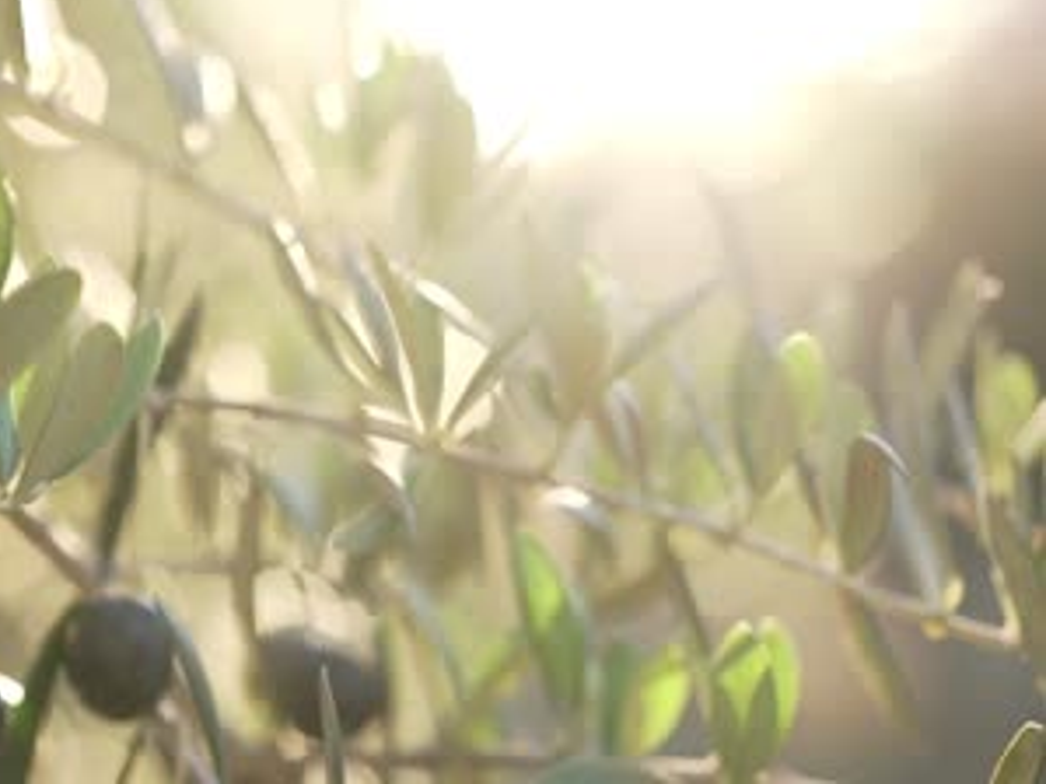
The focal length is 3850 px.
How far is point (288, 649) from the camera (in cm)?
63.8
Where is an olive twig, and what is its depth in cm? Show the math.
Position in the image: (624, 505)
Opposite edges: (155, 400), (1016, 638)
Size in the image = √((1016 − 155)² + (638 − 400)²) = 893 px
Actual size ≈ 14.2 cm
Distance from the camera = focal length × actual size ÷ size in the image = 3850 × 14.2 ÷ 893 = 61.2 cm
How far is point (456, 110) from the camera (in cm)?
64.8
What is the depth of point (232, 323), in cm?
76.4
